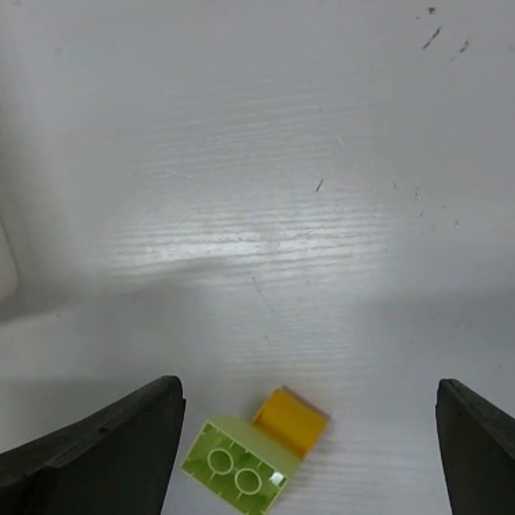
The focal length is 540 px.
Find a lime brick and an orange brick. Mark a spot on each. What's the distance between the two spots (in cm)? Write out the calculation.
Lime brick: at (236, 470), depth ≈ 25.2 cm
Orange brick: at (291, 420), depth ≈ 26.6 cm
Offset in the image plane ≈ 3.2 cm
Depth offset = 26.6 − 25.2 = 1.4 cm
Total distance = √(offset in the image plane² + depth offset²) = √(3.2² + 1.4²) = 3.5 cm
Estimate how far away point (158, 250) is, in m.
0.284
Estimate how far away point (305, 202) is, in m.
0.261
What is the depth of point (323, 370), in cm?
27.4
